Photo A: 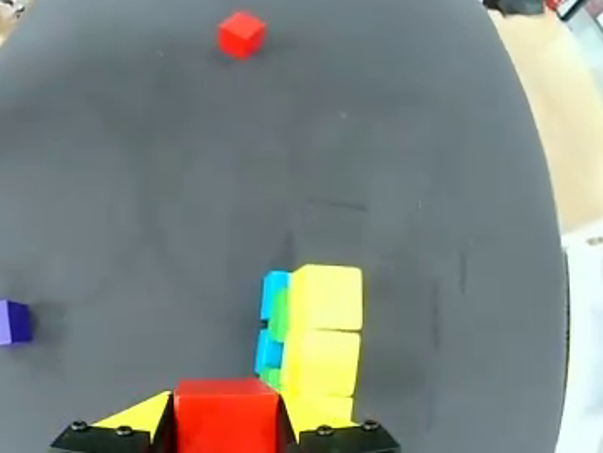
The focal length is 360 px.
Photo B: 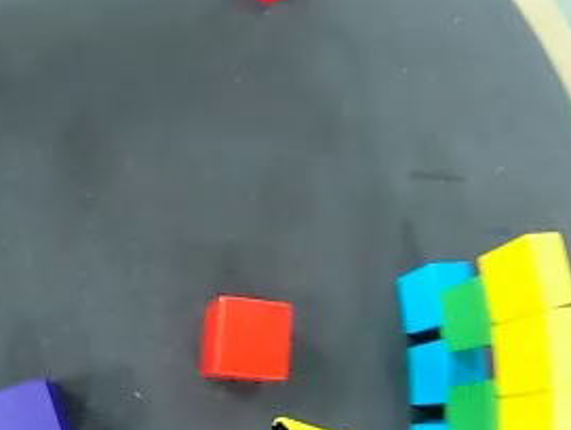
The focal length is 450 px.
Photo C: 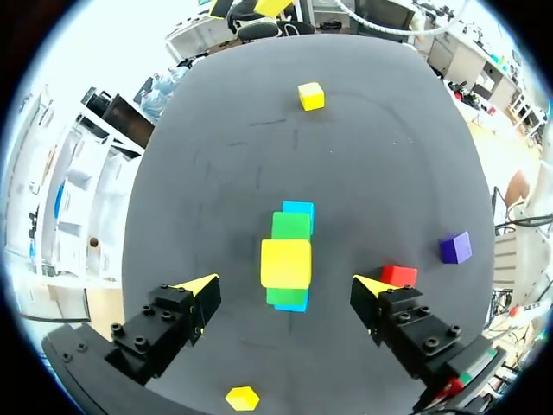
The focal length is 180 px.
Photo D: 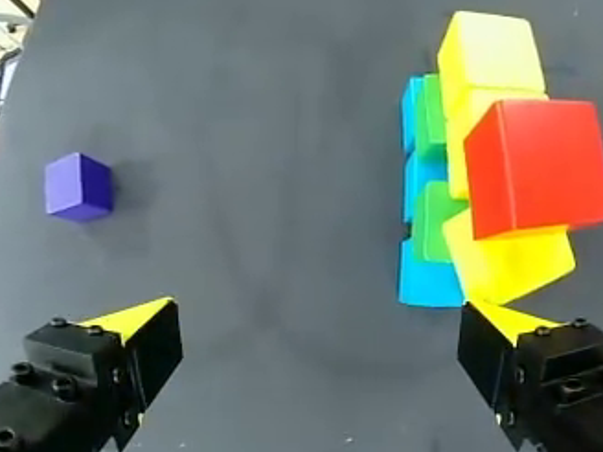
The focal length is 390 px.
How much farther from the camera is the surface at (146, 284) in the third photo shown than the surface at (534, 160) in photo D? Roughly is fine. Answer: 0.15 meters.
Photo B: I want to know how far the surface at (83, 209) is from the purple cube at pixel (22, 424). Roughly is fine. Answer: About 0.10 meters.
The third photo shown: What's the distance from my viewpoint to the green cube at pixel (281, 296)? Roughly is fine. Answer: About 0.13 meters.
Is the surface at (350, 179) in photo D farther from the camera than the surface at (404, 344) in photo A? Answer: No.
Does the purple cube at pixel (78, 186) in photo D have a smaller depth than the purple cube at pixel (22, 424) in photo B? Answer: No.
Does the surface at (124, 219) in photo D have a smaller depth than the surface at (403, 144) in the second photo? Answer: Yes.
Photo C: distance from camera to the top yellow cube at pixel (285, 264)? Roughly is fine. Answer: About 0.12 meters.
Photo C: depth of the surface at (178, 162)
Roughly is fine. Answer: About 0.27 meters.
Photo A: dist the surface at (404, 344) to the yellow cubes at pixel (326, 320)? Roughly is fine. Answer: About 0.13 meters.
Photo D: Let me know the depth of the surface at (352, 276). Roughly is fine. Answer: About 0.19 meters.
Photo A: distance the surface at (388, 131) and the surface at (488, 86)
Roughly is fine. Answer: About 0.20 meters.
